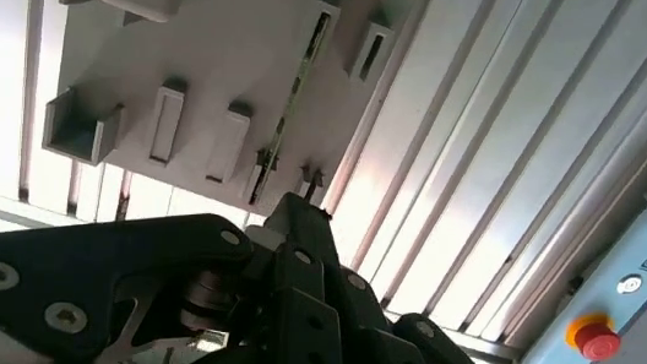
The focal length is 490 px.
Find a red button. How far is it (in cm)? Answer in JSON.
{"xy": [597, 342], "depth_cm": 36.8}
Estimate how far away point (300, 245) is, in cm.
12.9
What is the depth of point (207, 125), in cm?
34.6
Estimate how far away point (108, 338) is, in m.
0.075
